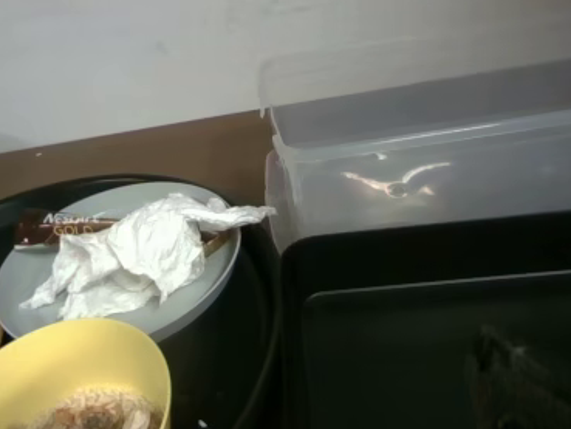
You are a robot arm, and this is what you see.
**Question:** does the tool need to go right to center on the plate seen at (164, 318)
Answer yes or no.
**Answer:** no

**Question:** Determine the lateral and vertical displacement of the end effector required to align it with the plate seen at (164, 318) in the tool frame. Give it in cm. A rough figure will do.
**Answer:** It's 4 centimetres left and 16 centimetres down in the gripper's frame.

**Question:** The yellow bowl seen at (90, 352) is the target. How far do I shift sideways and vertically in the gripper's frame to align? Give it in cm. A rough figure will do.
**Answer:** You'd move 8 centimetres left and 14 centimetres down.

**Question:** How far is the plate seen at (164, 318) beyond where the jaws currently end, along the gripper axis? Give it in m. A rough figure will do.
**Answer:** Roughly 0.19 metres ahead of the tips.

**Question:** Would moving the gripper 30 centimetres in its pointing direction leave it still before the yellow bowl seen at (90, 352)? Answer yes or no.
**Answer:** no

